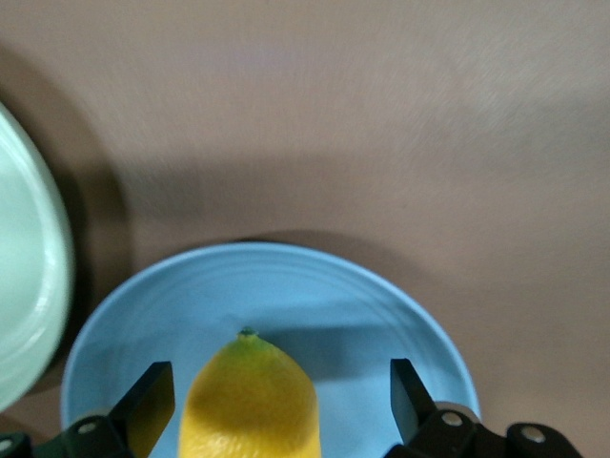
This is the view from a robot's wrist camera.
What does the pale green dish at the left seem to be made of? It looks like smooth, shiny plastic or glazed ceramic.
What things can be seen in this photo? Two dishes, a lemon, gripper fingers, a brown surface
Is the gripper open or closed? It is open
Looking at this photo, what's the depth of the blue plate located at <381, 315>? ~16.6 centimetres
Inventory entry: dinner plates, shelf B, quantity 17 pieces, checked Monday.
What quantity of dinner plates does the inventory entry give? The entry gives a quantity of 17 pieces.
